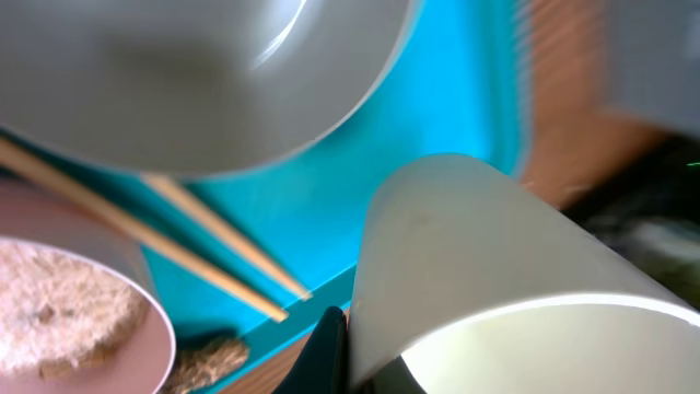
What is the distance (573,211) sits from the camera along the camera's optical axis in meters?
0.30

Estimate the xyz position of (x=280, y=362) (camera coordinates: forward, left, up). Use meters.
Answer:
(0.255, 0.051, -0.119)

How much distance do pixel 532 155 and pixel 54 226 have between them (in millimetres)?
254

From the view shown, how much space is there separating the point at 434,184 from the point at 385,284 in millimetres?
42

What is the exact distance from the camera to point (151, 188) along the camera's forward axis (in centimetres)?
14.6

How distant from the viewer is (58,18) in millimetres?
105

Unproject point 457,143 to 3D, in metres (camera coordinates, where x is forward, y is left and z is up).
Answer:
(0.203, -0.061, 0.031)

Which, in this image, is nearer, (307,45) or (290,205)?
(307,45)

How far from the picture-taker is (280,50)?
5.11 inches

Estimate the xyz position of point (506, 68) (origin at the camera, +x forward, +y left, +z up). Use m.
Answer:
(0.172, -0.076, 0.063)

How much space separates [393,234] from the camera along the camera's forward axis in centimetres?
9.5

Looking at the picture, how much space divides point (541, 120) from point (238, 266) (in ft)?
0.67

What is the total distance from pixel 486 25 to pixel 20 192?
0.627 ft

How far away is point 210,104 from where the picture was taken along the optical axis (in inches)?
4.70

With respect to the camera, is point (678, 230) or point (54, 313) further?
point (678, 230)

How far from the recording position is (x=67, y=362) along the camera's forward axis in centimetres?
15.1

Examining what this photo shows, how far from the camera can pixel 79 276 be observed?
13.5 cm

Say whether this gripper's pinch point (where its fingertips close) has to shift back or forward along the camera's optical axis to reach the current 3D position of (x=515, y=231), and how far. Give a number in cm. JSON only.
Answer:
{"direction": "back", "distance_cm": 1.9}

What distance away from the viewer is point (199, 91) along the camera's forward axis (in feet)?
0.40

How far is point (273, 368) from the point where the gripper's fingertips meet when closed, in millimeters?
191

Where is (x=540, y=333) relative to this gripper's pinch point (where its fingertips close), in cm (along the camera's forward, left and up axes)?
(1.9, -6.2, -1.0)

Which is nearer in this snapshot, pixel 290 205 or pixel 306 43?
pixel 306 43

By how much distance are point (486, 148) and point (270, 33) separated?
143 mm

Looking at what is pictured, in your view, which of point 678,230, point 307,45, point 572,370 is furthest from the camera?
point 678,230

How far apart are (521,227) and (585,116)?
21.4cm

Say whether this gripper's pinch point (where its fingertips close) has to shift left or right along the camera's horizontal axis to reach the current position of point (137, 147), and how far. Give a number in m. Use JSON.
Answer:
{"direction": "left", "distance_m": 0.057}

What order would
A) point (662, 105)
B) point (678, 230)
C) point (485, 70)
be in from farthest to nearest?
point (678, 230) > point (662, 105) > point (485, 70)
